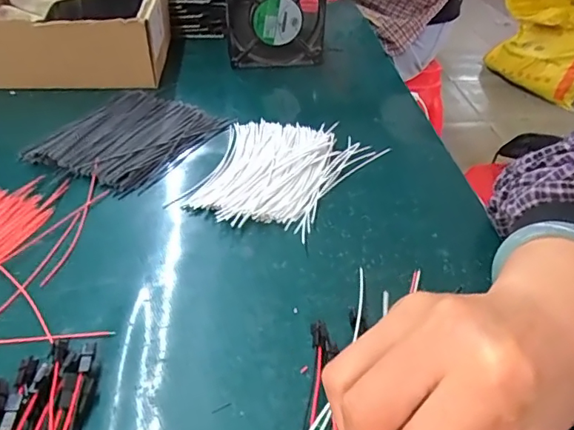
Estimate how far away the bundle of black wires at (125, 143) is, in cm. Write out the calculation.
Edge pixels: (21, 159), (231, 121)
Actual size ≈ 21.0 cm
Apparent size = √((231 − 21)² + (159 − 121)²) = 213 px
Focal length ≈ 510 px
Depth = focal length × actual size / apparent size = 510 × 21.0 / 213 = 50.3 cm
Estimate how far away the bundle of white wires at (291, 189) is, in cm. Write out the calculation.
Edge pixels: (166, 207), (389, 148)
Actual size ≈ 20.4 cm
Apparent size = √((389 − 166)² + (207 − 148)²) = 231 px
Depth = focal length × actual size / apparent size = 510 × 20.4 / 231 = 45.0 cm
